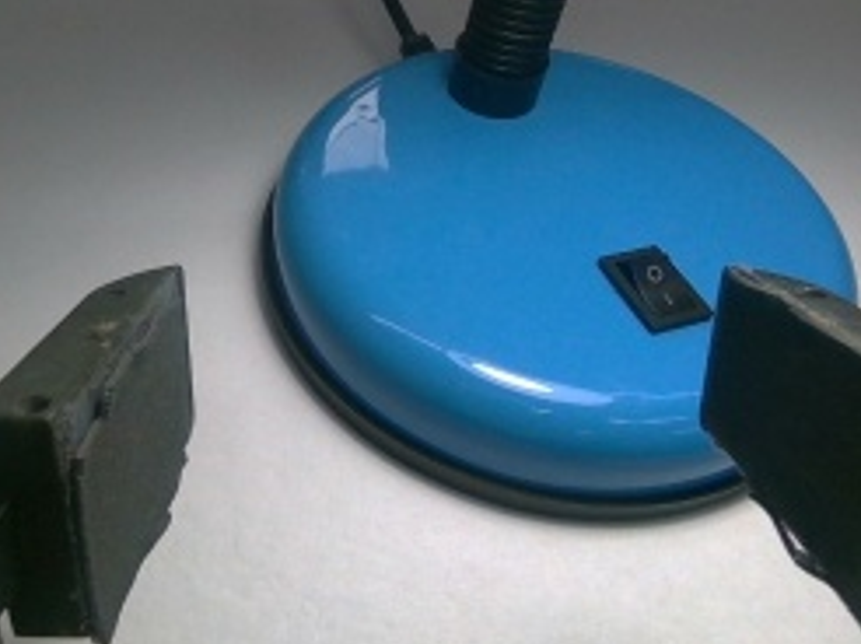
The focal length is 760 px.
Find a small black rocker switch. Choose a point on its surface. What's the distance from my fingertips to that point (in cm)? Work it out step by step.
Where the fingertips would meet: at (439, 318), depth ~ 11.2 cm
Small black rocker switch: at (652, 288), depth ~ 15.5 cm
Ahead = object depth - fingertip depth = 15.5 - 11.2 = 4.3 cm
Right of the fingertips ~ 4.8 cm
Down from the fingertips ~ -0.5 cm
Total distance = sqrt(ahead**2 + right**2 + down**2) = sqrt(4.3**2 + 4.8**2 + (-0.5)**2) = 6.5 cm
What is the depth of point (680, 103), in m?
0.205
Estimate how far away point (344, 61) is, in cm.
25.2
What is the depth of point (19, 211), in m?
0.192
